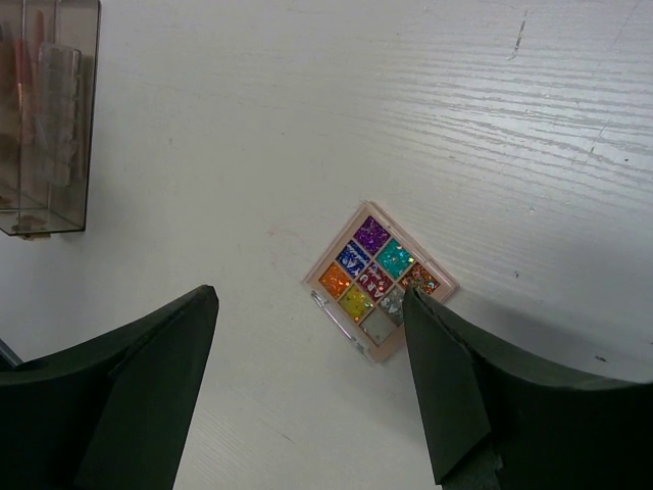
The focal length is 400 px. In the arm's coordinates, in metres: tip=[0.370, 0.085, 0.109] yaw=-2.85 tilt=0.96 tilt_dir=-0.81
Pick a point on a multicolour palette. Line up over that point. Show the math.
Multicolour palette: pixel (380, 278)
Spot straight below the gripper: (401, 271)
Error right in the image ≈ -0.013 m
Error up in the image ≈ -0.004 m
Image right, in the arm's axes = (cos(yaw), sin(yaw)) = (cos(-2.85), sin(-2.85)) = (-0.958, -0.287)
Image up, in the arm's axes = (-sin(yaw), cos(yaw)) = (0.287, -0.958)
Move = error right × image right + error up × image up = -0.013 × (-0.958, -0.287) + (-0.004) × (0.287, -0.958) = (0.011, 0.008) m
New position = tip + move = (0.370, 0.085) + (0.011, 0.008) = (0.381, 0.093) m
Length of the move = √(0.011² + 0.008²) = 0.014 m
Lined up to begin with (within 0.02 m)? 0.014 < 0.02, so yes
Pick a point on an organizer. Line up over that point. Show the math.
Organizer: pixel (42, 113)
Spot straight below the gripper: (401, 271)
Error right in the image ≈ -0.405 m
Error up in the image ≈ 0.142 m
Image right, in the arm's axes = (cos(yaw), sin(yaw)) = (cos(-2.85), sin(-2.85)) = (-0.958, -0.287)
Image up, in the arm's axes = (-sin(yaw), cos(yaw)) = (0.287, -0.958)
Move = error right × image right + error up × image up = -0.405 × (-0.958, -0.287) + 0.142 × (0.287, -0.958) = (0.429, -0.020) m
New position = tip + move = (0.370, 0.085) + (0.429, -0.020) = (0.799, 0.065) m
Length of the move = √(0.429² + (-0.020)²) = 0.429 m
Lined up to begin with (within 0.02 m)? 0.429 ≥ 0.02, so no
